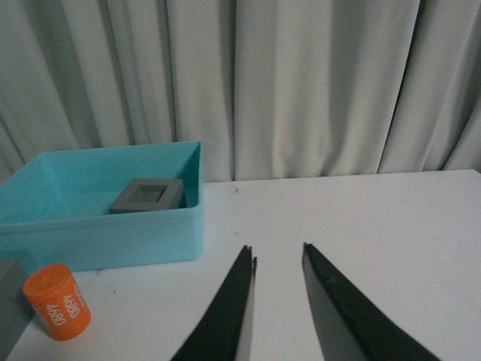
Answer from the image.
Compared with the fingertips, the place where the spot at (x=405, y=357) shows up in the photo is lower.
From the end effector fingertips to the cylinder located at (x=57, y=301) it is 0.316 metres.
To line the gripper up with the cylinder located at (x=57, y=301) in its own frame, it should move 0.205 metres to the left and 0.199 metres down.
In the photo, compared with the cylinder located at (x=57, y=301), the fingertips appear higher.
